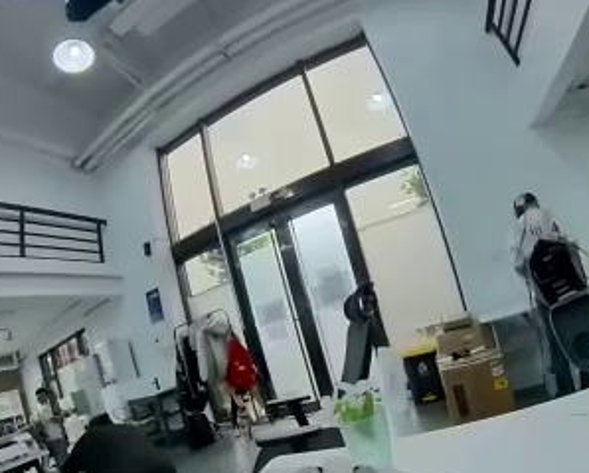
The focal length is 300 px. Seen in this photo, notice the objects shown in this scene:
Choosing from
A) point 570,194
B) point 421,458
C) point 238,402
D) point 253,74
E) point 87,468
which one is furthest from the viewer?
point 253,74

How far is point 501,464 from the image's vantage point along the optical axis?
9.36 inches

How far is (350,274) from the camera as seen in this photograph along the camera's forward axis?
3.205 meters

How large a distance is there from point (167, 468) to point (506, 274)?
3.062 meters

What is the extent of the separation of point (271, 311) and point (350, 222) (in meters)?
1.404

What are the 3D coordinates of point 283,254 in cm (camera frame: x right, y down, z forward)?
(-13.1, 20.7, 360.1)

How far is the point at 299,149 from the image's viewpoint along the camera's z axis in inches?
147.63

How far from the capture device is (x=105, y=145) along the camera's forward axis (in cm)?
454.0

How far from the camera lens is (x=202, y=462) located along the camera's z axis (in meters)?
2.317

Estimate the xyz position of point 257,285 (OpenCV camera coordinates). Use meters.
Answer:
(-0.459, 0.597, 3.680)

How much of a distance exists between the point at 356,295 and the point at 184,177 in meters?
3.944

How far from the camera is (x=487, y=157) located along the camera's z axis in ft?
8.331

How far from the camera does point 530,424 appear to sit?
11.58 inches

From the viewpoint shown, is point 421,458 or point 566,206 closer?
point 421,458

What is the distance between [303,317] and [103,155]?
4.125 metres

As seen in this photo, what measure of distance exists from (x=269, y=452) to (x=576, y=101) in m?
3.820

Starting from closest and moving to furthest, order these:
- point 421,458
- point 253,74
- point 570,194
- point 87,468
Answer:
point 421,458
point 87,468
point 570,194
point 253,74

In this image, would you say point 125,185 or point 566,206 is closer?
point 566,206

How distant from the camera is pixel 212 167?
432.1 cm

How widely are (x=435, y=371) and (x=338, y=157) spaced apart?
254.2cm

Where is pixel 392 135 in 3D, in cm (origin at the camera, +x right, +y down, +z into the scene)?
(104.4, -115.2, 326.4)

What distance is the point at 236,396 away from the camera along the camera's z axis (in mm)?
2933

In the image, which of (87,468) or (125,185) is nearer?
(87,468)
